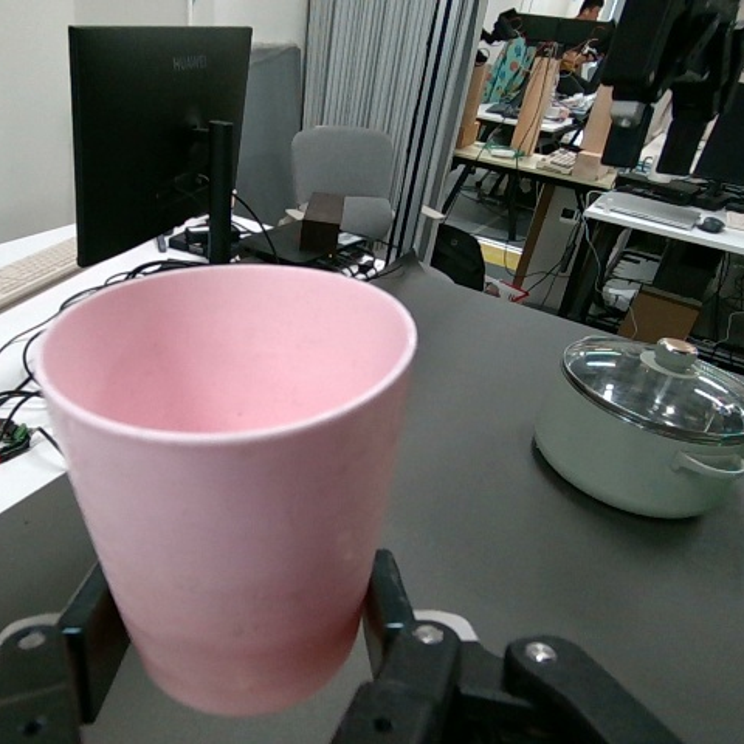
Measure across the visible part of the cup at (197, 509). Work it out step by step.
Physical size ≈ 9.6 cm
Endpoints: (165, 690), (242, 266)
Size in pixels = √((242 - 165)² + (690 - 266)²) = 431 px
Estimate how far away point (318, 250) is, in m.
1.28
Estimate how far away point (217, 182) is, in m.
1.02
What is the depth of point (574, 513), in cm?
73.4
